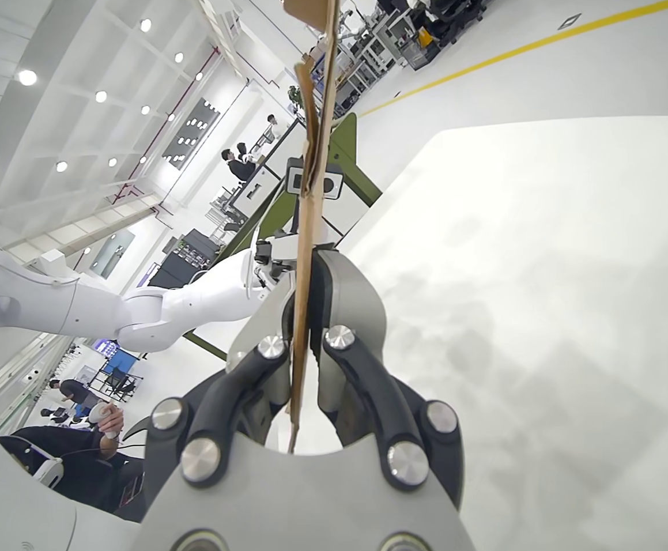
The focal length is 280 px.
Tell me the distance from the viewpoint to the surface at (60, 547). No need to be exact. Around 0.2 m.
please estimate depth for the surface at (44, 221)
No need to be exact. Around 4.3 m.
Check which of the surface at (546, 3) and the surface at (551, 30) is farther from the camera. The surface at (546, 3).
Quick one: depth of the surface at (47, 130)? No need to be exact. Around 3.4 m.
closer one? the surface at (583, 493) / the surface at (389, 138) The surface at (583, 493).
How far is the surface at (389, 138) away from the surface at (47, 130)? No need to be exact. Around 4.7 m.
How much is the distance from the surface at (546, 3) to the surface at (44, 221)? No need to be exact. Around 7.4 m.
